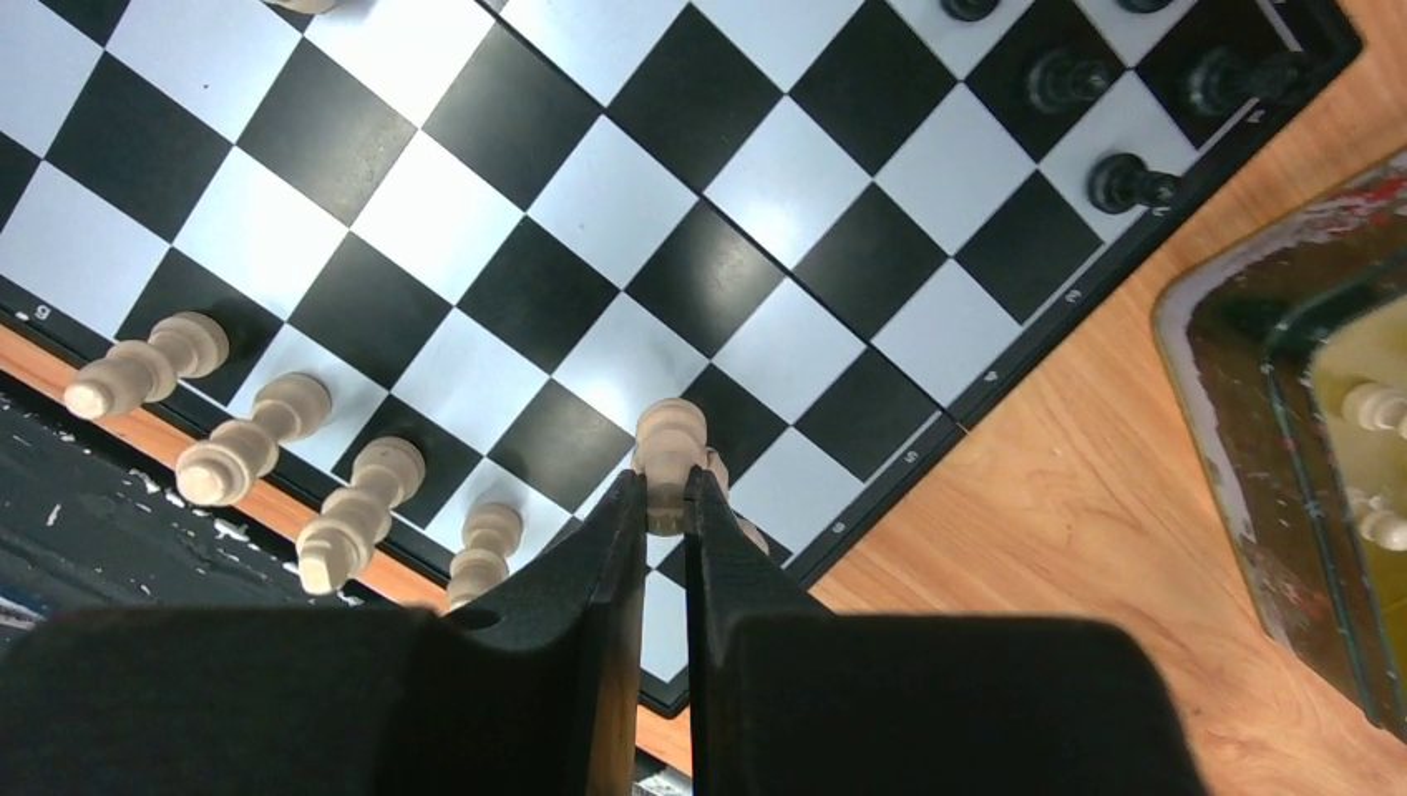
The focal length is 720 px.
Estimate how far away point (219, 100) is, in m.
0.17
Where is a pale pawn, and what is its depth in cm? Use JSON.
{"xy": [130, 380], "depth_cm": 15.5}
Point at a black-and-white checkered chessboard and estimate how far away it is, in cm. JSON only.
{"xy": [535, 214], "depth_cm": 18.2}
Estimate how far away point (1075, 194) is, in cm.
19.1
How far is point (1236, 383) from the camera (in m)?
0.20
